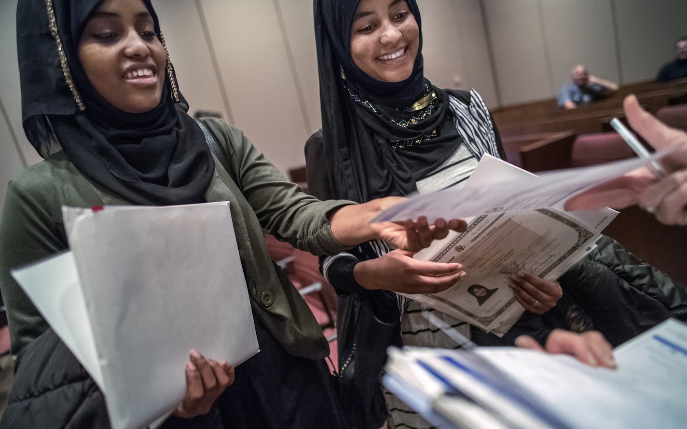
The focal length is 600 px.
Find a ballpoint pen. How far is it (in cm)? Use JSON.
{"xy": [637, 147], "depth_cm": 54.9}
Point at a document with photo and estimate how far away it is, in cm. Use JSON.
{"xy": [507, 254], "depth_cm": 73.6}
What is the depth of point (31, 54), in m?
0.648
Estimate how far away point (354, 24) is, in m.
0.867
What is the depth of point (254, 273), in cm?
71.6
